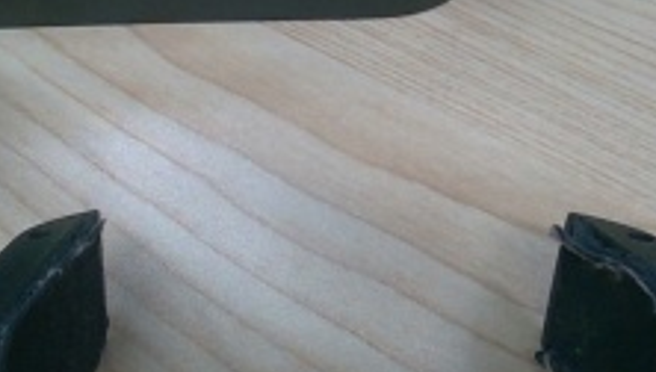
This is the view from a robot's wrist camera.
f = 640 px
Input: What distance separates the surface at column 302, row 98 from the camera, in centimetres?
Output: 13.0
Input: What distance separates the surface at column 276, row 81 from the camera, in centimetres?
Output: 13.2
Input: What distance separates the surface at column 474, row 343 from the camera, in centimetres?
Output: 10.6
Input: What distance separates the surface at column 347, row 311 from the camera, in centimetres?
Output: 10.7
